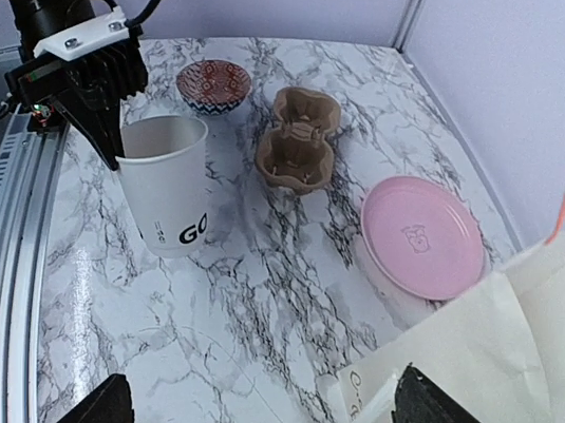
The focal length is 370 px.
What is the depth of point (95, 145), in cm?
24.7
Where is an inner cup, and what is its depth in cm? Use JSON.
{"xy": [162, 137], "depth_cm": 32.3}
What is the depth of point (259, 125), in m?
0.574
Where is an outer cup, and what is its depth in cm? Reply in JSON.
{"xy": [162, 169], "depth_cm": 26.1}
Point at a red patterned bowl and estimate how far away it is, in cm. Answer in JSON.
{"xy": [213, 87], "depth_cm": 59.0}
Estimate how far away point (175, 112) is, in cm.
57.1
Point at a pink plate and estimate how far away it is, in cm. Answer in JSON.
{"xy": [420, 234], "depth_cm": 48.9}
